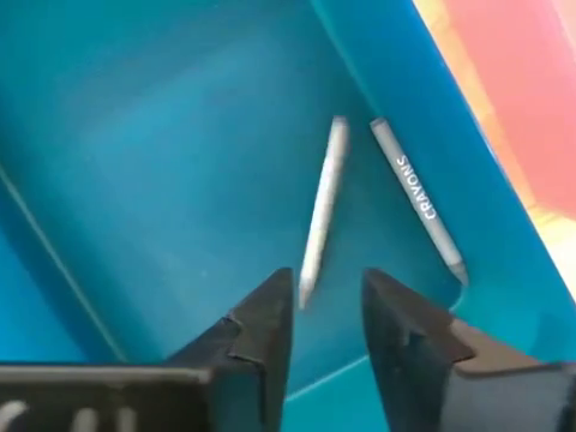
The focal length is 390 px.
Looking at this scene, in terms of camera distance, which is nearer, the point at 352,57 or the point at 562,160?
the point at 562,160

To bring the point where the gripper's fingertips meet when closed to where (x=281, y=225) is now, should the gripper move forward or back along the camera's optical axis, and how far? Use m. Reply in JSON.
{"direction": "forward", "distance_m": 0.078}

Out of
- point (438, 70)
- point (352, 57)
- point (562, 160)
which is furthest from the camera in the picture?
point (352, 57)

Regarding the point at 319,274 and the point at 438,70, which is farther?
the point at 319,274

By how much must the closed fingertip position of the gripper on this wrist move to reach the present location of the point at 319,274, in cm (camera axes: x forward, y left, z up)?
(7.9, -0.3, -0.8)

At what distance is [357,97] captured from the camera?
7.08 inches

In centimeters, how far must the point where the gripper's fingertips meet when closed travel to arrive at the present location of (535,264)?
7.1

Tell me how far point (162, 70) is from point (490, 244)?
0.161m

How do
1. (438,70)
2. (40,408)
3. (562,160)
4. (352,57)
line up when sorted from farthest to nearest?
(352,57), (562,160), (438,70), (40,408)

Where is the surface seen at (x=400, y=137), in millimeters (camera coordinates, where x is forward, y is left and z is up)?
(175, -51, 36)

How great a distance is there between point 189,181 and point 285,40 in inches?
3.13

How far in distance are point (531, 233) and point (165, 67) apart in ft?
0.541

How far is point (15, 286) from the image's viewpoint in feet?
0.548

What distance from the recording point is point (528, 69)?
150 mm

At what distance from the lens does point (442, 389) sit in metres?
0.061

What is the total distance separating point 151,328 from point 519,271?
165 mm

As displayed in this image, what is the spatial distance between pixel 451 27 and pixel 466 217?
0.297 feet

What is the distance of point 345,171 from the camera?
183 millimetres

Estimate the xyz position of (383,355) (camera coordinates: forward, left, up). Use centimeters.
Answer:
(8.6, -2.1, -3.1)

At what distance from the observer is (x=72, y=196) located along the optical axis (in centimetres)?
18.9

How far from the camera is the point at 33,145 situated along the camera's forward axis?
187mm

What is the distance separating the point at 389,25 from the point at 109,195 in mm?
144

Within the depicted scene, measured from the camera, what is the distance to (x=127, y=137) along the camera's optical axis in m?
0.186

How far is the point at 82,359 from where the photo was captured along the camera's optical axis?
178 millimetres

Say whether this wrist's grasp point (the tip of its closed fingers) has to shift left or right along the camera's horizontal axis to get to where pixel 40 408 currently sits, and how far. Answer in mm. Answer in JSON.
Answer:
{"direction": "left", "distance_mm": 36}

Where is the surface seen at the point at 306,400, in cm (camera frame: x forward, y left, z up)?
(19.2, -0.9, -9.2)
